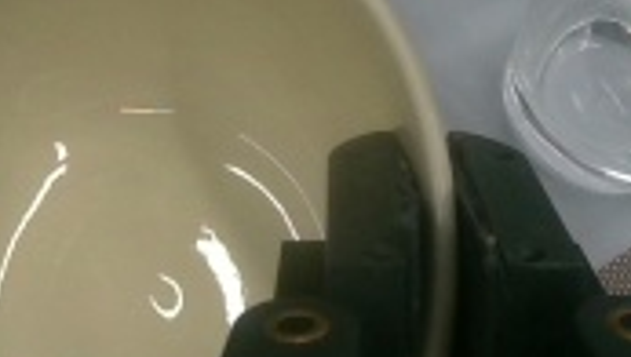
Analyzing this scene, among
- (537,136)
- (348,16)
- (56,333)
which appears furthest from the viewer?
(537,136)

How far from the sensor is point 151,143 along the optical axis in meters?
0.164

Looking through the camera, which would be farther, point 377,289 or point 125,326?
point 125,326

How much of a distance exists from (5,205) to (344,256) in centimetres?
10.8

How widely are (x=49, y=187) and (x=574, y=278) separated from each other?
120 mm

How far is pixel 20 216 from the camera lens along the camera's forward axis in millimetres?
164

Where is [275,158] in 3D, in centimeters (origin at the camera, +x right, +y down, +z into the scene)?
(-0.8, -0.4, 15.4)

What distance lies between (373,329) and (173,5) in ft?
0.274

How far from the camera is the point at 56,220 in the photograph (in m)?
0.165

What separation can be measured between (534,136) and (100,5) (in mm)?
135

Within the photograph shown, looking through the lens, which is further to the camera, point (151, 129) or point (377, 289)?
point (151, 129)

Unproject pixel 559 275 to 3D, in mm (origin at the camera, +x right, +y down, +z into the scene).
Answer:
(23, 9, 74)

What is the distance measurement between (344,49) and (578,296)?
54 mm

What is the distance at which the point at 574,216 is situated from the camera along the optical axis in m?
0.222

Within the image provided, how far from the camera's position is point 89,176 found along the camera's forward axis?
0.542 feet

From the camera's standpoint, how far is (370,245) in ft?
0.261

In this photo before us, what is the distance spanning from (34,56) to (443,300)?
98 mm

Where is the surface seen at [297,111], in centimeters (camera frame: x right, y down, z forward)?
(-0.3, -1.2, 14.1)

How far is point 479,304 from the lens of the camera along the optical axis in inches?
3.09

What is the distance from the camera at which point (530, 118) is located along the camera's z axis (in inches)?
8.95

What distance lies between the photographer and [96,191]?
165 mm

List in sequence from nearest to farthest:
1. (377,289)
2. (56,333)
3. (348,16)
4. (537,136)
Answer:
1. (377,289)
2. (348,16)
3. (56,333)
4. (537,136)
